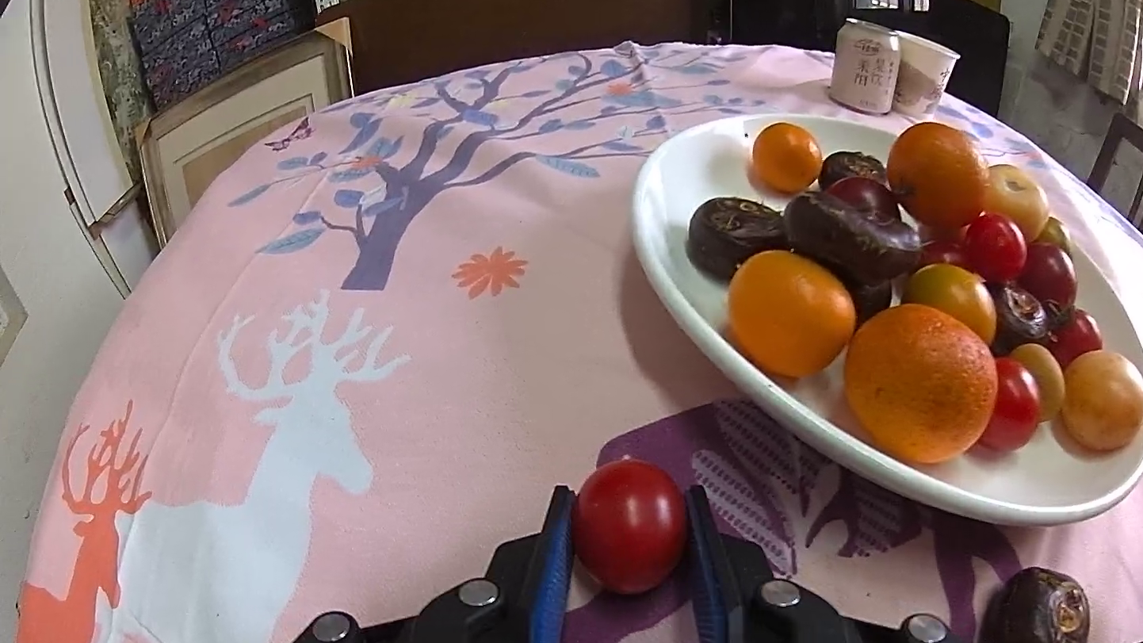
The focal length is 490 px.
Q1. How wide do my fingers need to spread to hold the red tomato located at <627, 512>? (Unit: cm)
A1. 2.6

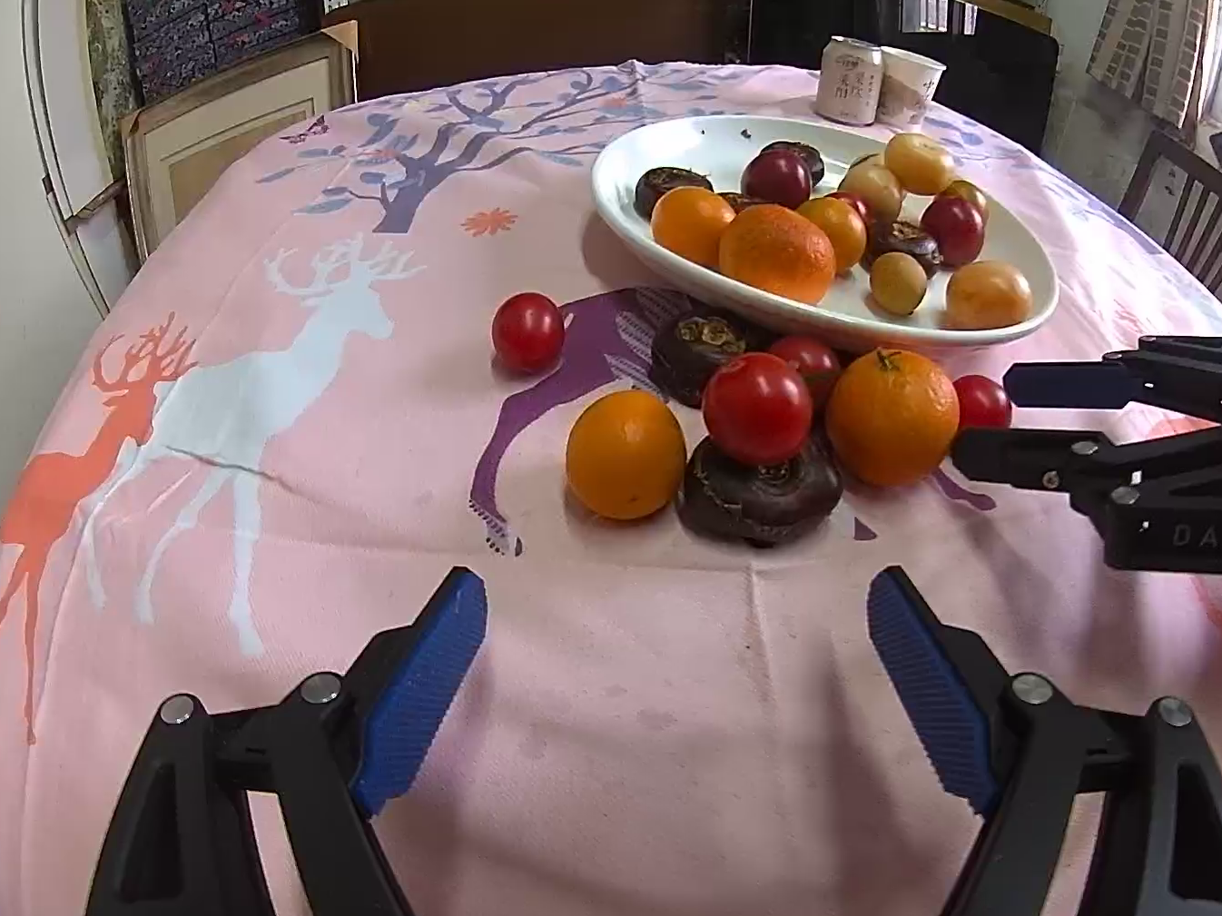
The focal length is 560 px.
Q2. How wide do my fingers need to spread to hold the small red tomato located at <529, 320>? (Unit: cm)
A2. 2.7

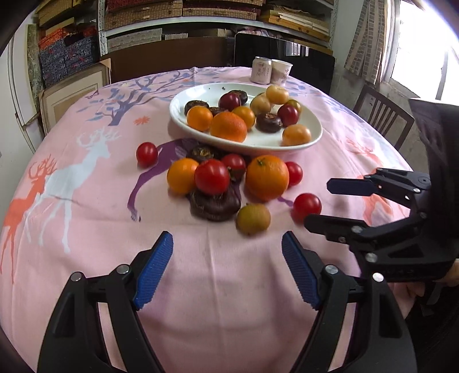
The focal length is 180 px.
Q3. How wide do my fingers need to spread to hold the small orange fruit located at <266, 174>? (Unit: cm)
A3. 4.4

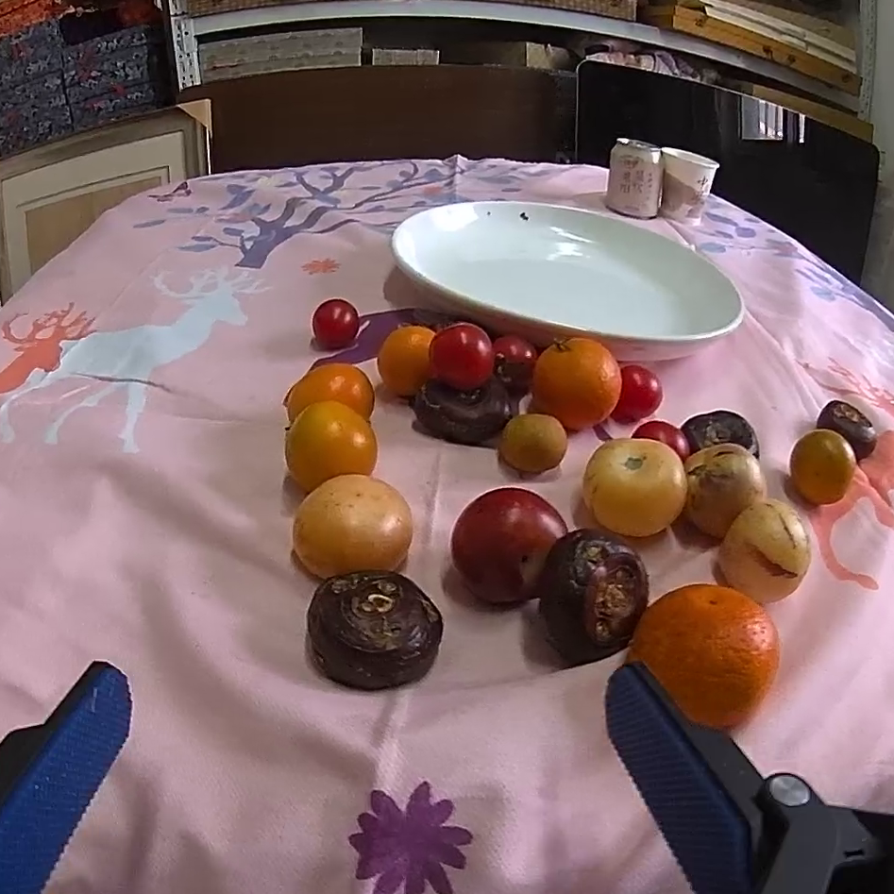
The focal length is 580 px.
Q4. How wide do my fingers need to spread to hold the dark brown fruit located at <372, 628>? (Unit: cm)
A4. 4.2

